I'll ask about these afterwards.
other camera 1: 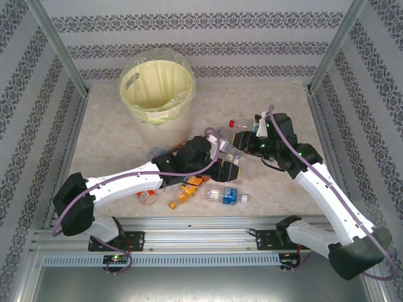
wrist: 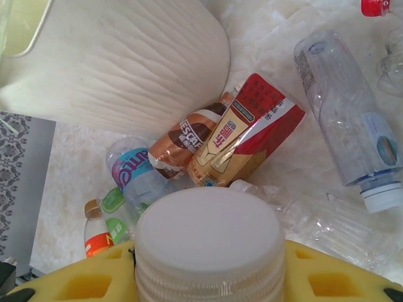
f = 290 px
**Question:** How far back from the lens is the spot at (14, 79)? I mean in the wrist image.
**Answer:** About 22.6 centimetres.

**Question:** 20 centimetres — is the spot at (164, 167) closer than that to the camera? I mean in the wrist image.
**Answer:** No.

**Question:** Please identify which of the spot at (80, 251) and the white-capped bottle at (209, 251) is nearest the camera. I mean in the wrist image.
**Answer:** The white-capped bottle at (209, 251).

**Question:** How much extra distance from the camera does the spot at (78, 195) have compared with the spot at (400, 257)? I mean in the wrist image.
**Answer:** About 35.2 centimetres.

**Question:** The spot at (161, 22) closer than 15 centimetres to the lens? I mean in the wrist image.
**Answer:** No.

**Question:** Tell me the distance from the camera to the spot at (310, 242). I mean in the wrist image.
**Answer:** About 30.0 centimetres.

